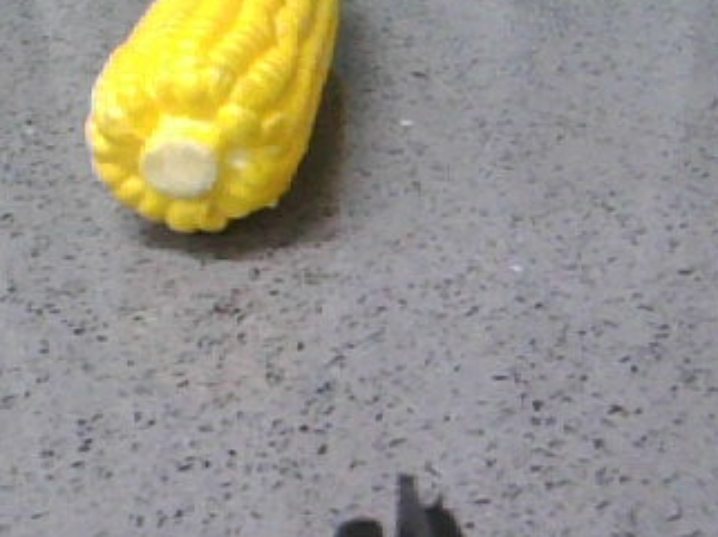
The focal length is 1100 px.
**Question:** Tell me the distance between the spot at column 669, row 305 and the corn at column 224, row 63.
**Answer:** about 11.1 centimeters

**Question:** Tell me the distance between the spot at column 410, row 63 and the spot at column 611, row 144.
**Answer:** about 7.9 centimeters

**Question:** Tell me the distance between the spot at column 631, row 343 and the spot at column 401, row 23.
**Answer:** about 19.0 centimeters

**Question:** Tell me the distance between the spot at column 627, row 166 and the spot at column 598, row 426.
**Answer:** about 10.7 centimeters

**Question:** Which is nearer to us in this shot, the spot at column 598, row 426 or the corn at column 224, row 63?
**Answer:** the spot at column 598, row 426

